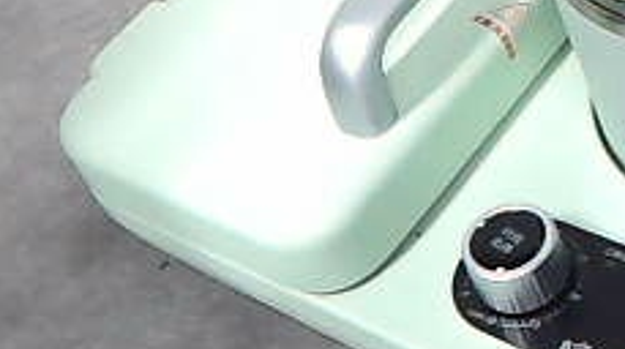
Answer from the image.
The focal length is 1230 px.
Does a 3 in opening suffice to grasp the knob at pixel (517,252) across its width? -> Yes
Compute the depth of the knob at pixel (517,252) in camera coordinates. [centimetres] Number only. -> 40.5
